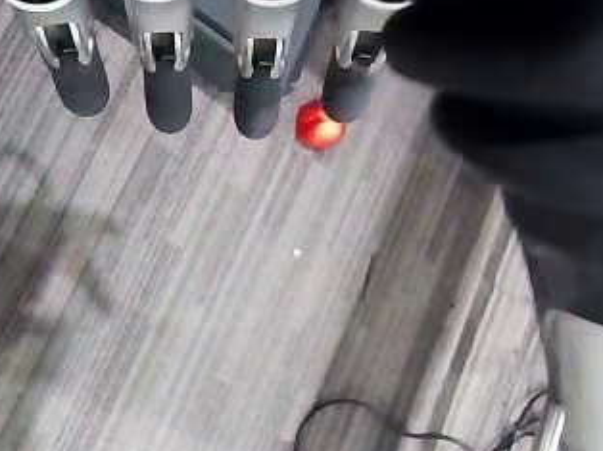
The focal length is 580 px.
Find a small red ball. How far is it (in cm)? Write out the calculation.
Pixel: (317, 135)
Opposite edges: (298, 113), (335, 144)
Size in pixels = √((335 − 298)² + (144 − 113)²) = 48 px
True size ≈ 6.0 cm
Distance = focal length × true size ÷ size in pixels = 580 × 6.0 ÷ 48 = 72.5 cm
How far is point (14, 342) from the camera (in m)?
0.632
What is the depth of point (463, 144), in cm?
8.3
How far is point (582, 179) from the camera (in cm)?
7.6
